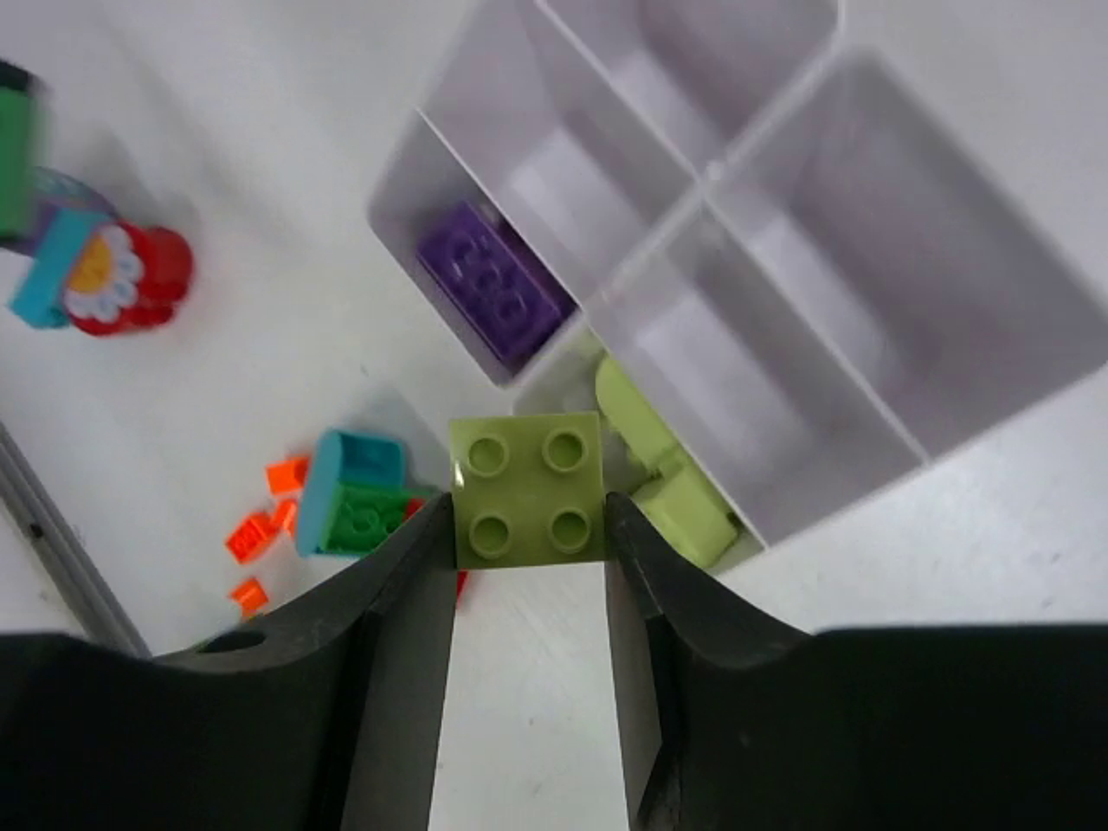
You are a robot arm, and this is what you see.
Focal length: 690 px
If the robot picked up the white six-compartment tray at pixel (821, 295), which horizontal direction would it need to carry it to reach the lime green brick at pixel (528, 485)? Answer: Left.
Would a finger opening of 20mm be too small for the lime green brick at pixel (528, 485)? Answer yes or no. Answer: Yes.
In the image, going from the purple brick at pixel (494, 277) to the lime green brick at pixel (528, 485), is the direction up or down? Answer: Down.
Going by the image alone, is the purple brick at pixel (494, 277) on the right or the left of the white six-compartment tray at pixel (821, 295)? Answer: Left.
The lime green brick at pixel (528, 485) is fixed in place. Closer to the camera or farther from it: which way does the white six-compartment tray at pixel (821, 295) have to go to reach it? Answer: Closer.
